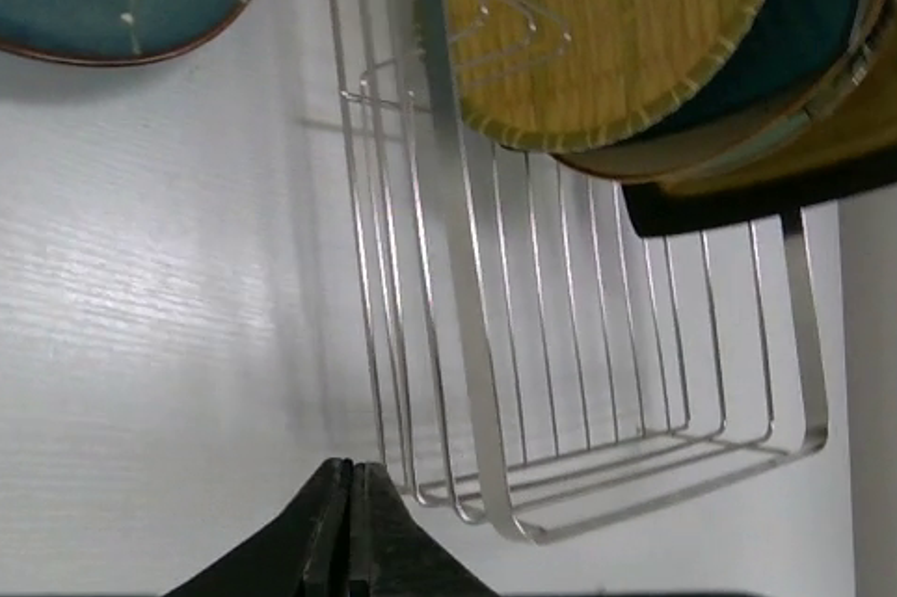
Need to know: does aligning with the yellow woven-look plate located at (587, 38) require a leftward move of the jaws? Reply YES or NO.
NO
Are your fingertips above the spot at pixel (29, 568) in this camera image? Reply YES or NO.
YES
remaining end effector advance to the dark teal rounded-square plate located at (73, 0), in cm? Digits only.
21.4
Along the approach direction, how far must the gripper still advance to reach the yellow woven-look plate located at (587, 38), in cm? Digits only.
27.3
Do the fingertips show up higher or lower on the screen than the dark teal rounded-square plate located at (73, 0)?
lower
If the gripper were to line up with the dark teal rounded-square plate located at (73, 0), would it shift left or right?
left
